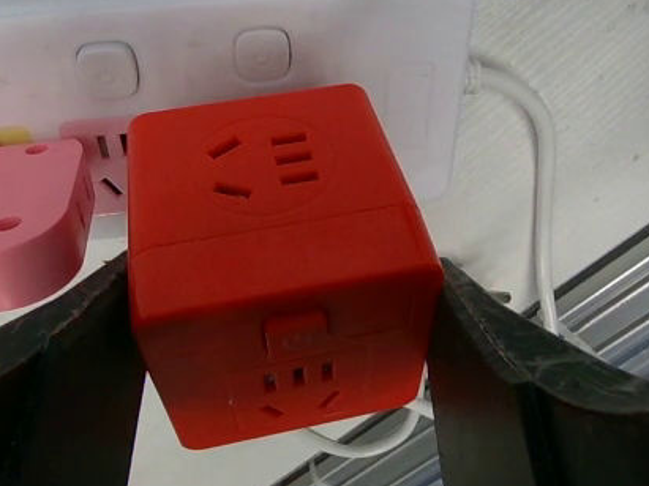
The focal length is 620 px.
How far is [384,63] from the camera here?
0.576 ft

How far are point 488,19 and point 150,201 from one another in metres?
0.137

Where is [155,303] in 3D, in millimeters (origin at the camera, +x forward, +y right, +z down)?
(112, -30, 11)

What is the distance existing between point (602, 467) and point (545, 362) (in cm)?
2.8

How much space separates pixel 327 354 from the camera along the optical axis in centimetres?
12.9

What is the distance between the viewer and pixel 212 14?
0.517ft

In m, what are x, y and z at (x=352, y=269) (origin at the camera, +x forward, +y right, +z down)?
(0.116, 0.005, 0.005)

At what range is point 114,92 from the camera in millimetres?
165

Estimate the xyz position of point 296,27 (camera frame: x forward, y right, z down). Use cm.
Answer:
(16.4, -0.8, -5.8)

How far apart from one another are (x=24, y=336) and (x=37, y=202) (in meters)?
0.056

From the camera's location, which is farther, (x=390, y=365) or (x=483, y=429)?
(x=390, y=365)

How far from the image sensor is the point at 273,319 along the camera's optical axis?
0.117 m

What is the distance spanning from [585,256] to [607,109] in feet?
0.266

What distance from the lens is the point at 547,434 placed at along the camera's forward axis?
71 mm

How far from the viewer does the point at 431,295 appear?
0.402ft

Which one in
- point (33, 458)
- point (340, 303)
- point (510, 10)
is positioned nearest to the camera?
point (33, 458)

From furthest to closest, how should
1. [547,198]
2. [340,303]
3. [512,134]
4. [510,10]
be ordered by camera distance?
[547,198] > [512,134] > [510,10] > [340,303]

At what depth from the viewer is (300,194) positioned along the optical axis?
5.05 inches

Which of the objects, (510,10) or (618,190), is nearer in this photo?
(510,10)

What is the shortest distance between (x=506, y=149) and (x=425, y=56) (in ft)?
0.263

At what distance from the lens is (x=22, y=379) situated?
8.0 centimetres

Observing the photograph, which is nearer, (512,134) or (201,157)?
(201,157)

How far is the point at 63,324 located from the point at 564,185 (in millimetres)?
219
